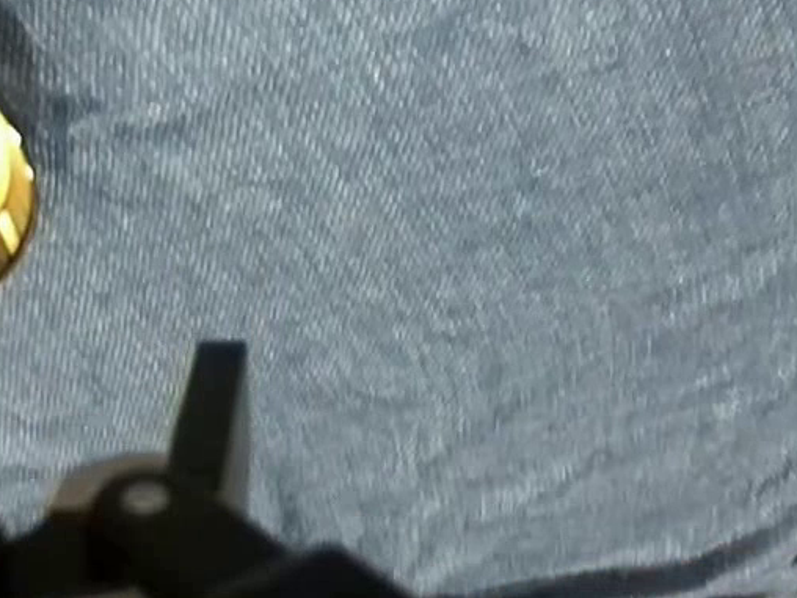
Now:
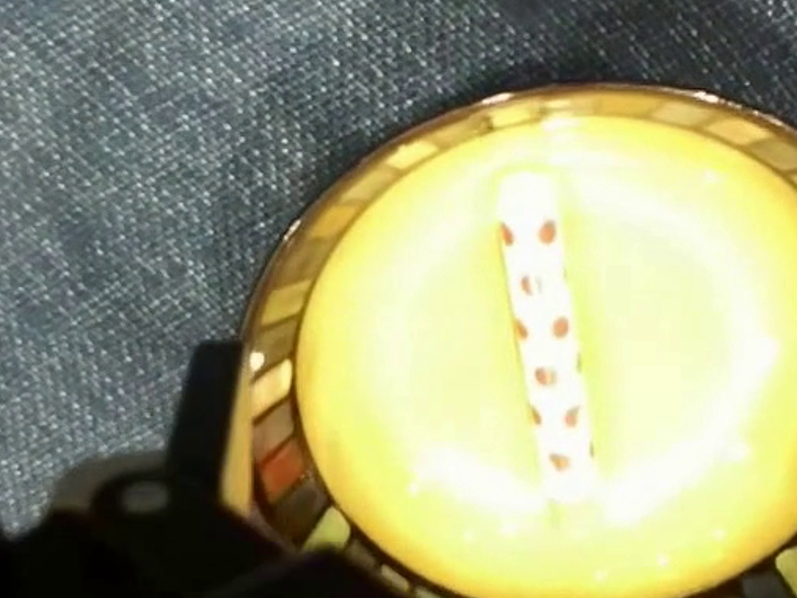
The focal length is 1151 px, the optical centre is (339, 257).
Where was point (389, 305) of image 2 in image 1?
out of view
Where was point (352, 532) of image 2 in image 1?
out of view
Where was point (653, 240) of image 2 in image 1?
out of view
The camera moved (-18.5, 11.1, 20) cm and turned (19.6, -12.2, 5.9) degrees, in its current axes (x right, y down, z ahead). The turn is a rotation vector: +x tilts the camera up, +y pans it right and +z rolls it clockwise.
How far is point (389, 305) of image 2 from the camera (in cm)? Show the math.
Match in image 1: out of view, so can't triangulate
Estimated depth ≈ 35.0 cm
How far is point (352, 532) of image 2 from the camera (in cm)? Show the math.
Match in image 1: out of view, so can't triangulate
Estimated depth ≈ 36.4 cm
